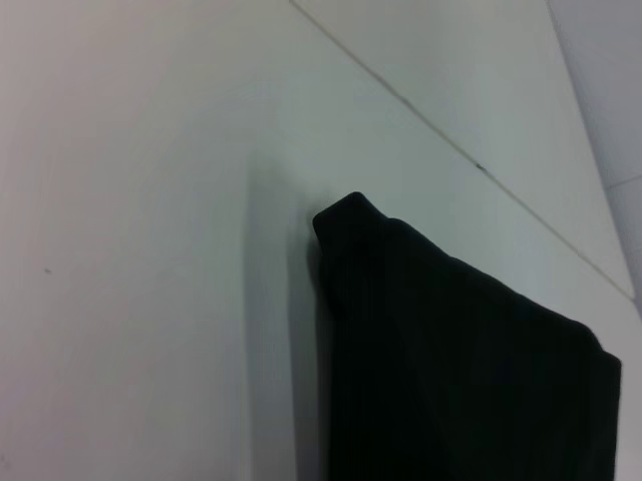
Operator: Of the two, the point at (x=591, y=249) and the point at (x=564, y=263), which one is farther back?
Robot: The point at (x=591, y=249)
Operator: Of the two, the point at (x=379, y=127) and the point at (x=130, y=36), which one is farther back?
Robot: The point at (x=379, y=127)
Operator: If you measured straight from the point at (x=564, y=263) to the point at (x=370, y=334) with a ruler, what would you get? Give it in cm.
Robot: ~37.8 cm
